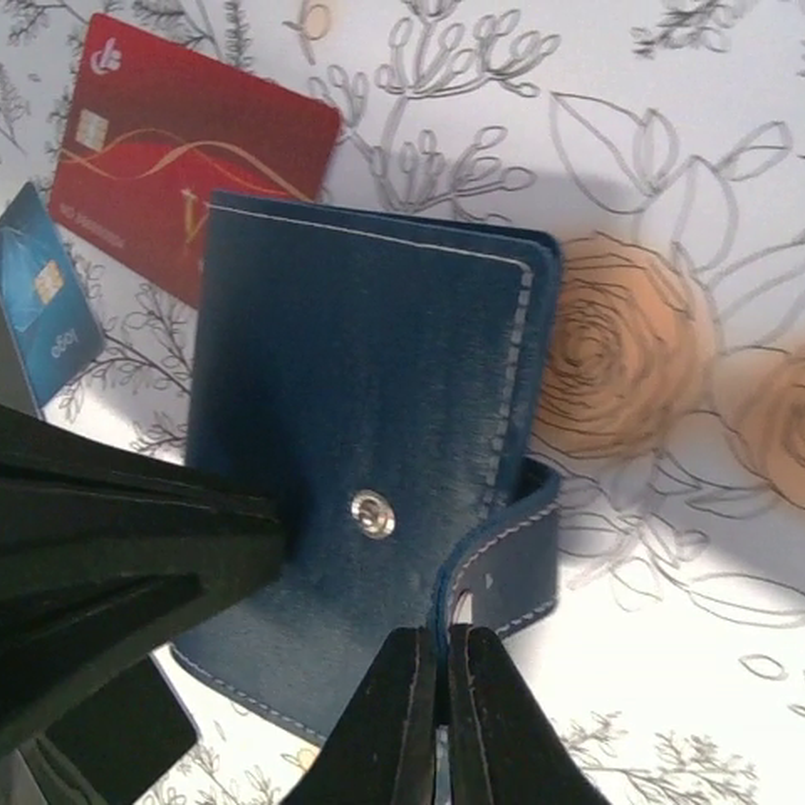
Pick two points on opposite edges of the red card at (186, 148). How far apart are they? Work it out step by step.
Real size ≈ 5.3 cm
Edges: (136, 271), (221, 65)
Apparent size = √((221 − 136)² + (271 − 65)²) = 223 px
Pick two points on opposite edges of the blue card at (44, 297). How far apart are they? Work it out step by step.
Real size ≈ 5.3 cm
Edges: (11, 205), (72, 376)
Apparent size = √((72 − 11)² + (376 − 205)²) = 182 px
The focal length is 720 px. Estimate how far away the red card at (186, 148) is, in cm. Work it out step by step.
Distance from the camera = focal length × real size ÷ apparent size = 720 × 5.3 ÷ 223 = 17.1 cm
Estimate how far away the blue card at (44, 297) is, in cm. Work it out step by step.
Distance from the camera = focal length × real size ÷ apparent size = 720 × 5.3 ÷ 182 = 21.0 cm
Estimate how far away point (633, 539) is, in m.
0.125
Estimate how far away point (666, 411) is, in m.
0.121
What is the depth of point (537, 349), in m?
0.112
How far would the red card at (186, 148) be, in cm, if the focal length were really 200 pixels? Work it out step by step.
Distance from the camera = focal length × real size ÷ apparent size = 200 × 5.3 ÷ 223 = 4.8 cm
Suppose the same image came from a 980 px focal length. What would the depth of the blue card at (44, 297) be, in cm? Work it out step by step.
Distance from the camera = focal length × real size ÷ apparent size = 980 × 5.3 ÷ 182 = 28.5 cm
